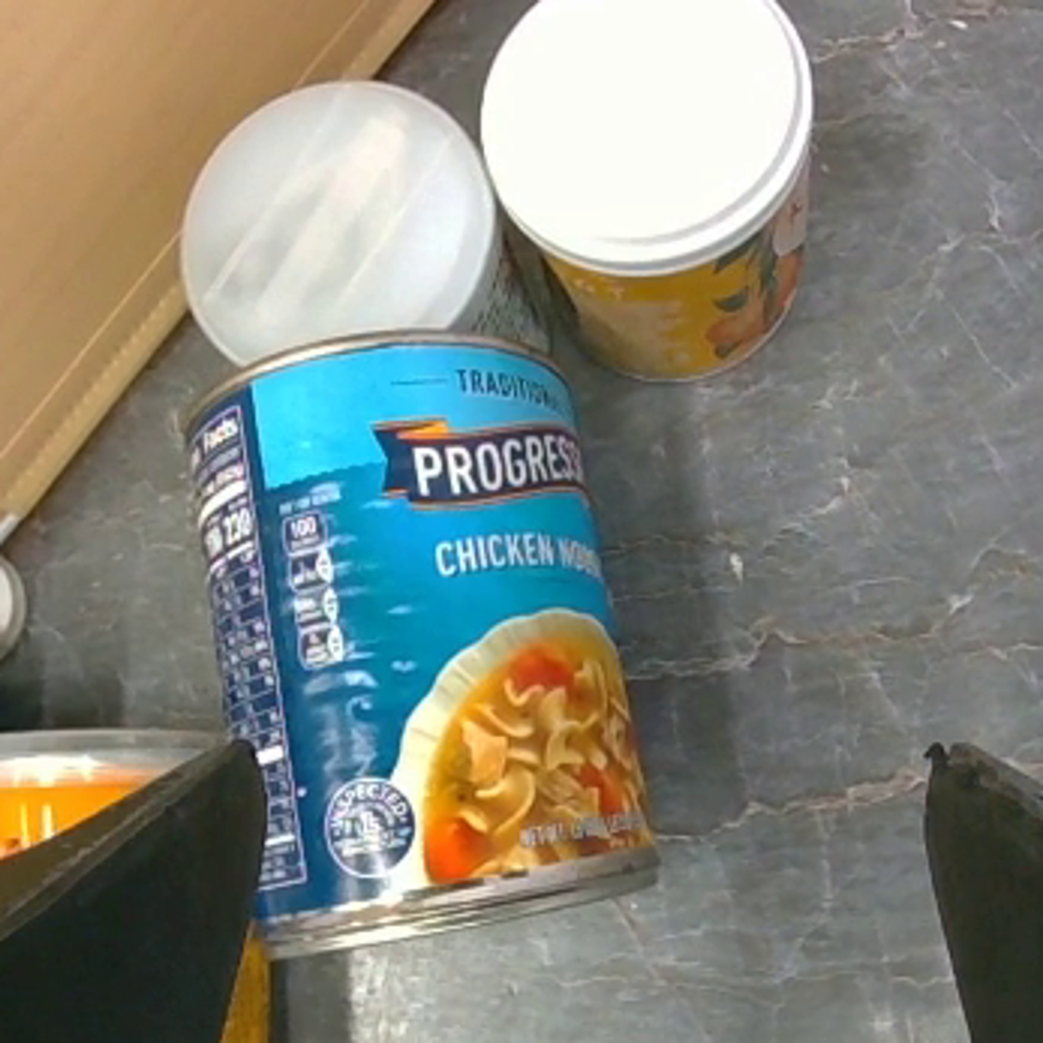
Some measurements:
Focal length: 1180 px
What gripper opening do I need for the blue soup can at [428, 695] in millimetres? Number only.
77

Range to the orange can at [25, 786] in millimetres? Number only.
239

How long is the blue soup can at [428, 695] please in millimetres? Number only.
108

